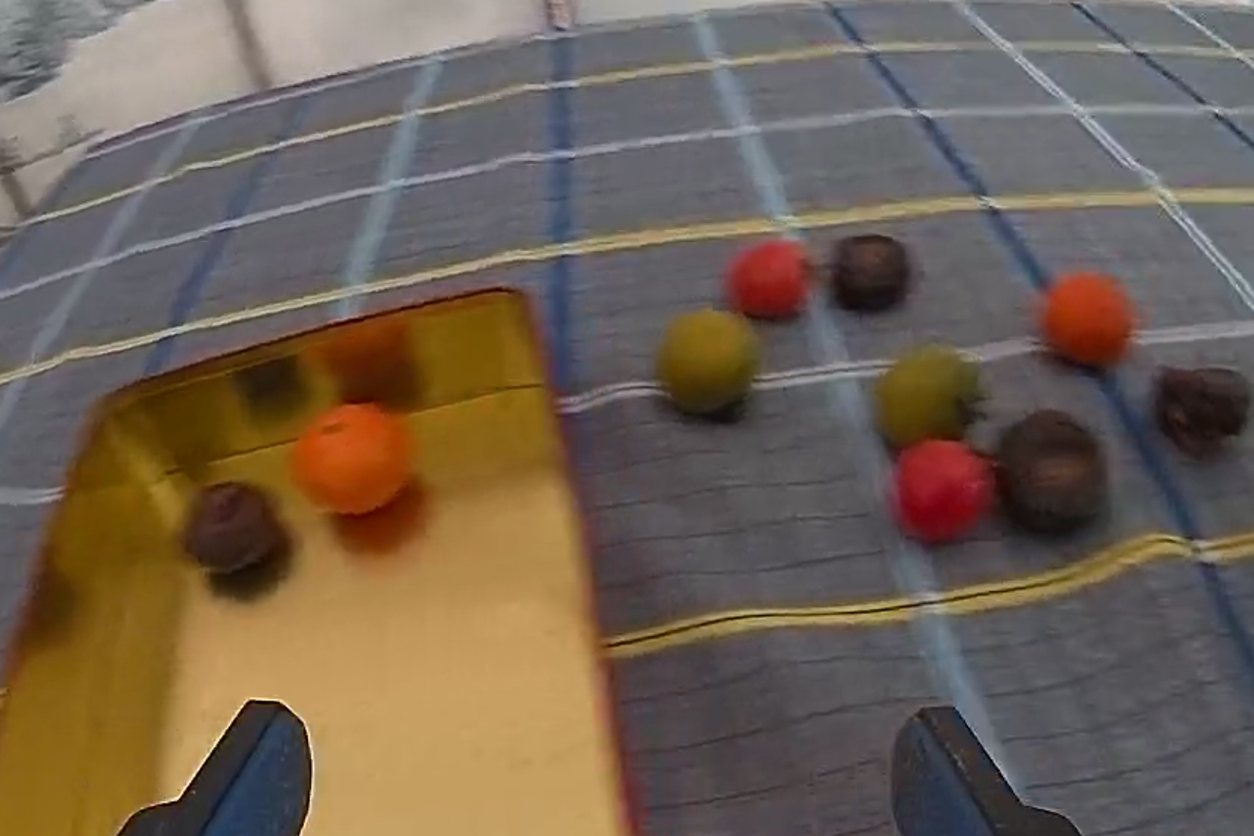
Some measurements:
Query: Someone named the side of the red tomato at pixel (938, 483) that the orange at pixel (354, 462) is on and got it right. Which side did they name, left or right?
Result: left
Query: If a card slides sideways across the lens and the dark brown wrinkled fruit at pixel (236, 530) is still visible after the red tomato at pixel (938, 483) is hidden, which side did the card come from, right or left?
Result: right
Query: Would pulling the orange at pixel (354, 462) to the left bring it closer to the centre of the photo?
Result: no
